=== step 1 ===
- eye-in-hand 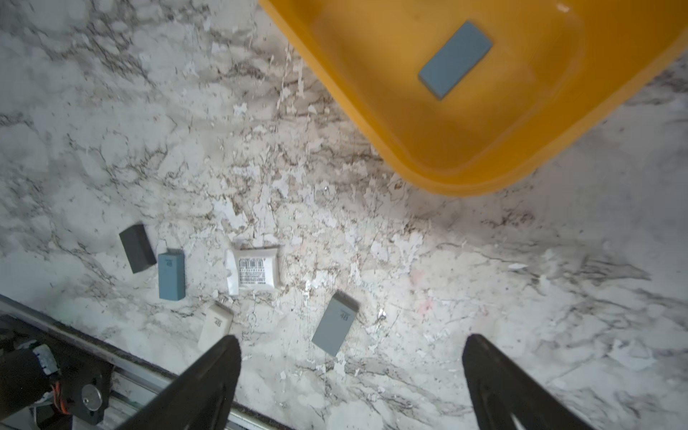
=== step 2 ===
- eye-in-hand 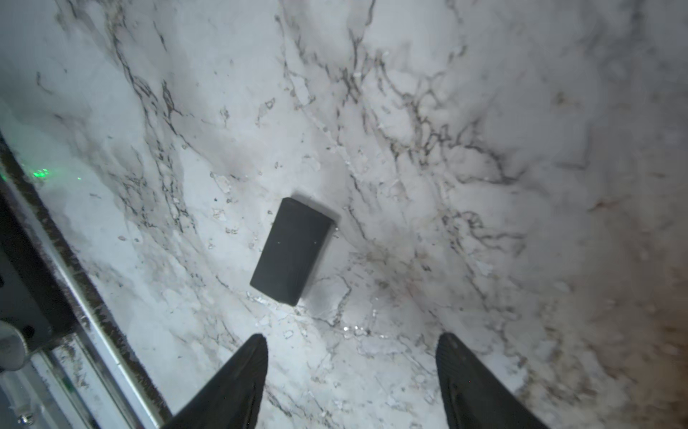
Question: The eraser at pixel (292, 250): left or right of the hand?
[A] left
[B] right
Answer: A

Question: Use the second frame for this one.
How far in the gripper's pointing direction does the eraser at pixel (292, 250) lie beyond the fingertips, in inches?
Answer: 1 inch

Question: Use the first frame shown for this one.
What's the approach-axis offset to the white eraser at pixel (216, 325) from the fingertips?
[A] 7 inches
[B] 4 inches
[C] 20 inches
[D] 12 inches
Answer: B

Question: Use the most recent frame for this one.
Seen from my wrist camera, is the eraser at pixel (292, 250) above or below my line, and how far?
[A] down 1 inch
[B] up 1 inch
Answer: B

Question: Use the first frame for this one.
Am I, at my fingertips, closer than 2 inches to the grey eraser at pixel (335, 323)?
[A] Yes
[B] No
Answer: B

